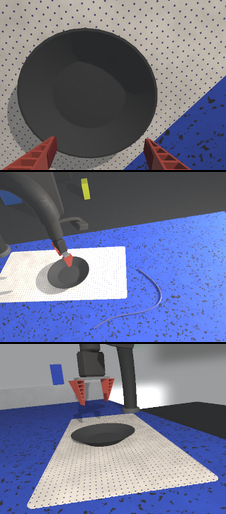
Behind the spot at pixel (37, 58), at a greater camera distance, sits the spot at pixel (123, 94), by 3.9 centimetres.
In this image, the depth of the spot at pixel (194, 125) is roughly 26.6 centimetres.
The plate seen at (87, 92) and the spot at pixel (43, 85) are 6.0 centimetres apart.
